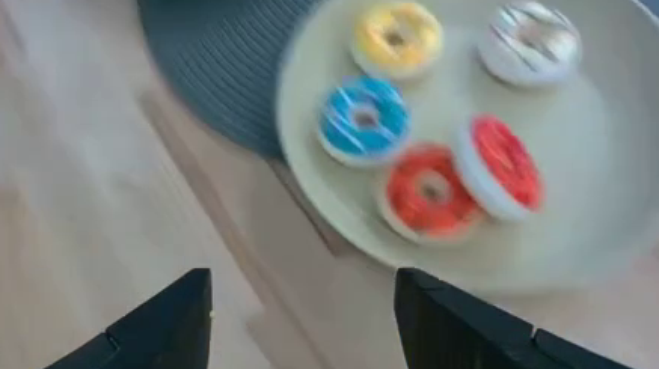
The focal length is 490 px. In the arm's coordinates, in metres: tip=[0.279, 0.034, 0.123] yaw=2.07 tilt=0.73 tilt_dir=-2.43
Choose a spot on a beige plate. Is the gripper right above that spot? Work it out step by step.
Beige plate: pixel (632, 169)
Spot straight below the gripper: (344, 350)
Error right in the picture: about 0.144 m
Error up in the picture: about 0.084 m
Picture right, in the arm's axes = (cos(yaw), sin(yaw)) = (cos(2.07), sin(2.07)) = (-0.479, 0.878)
Picture up, in the arm's axes = (-sin(yaw), cos(yaw)) = (-0.878, -0.479)
Move = error right * picture right + error up * picture up = 0.144 * (-0.479, 0.878) + 0.084 * (-0.878, -0.479) = (-0.143, 0.086) m
Goal = tip + move = (0.279, 0.034) + (-0.143, 0.086) = (0.136, 0.120) m
Distance to move = sqrt((-0.143)^2 + 0.086^2) = 0.167 m
Lined up (within 0.02 m)? 0.167 >= 0.02, so no
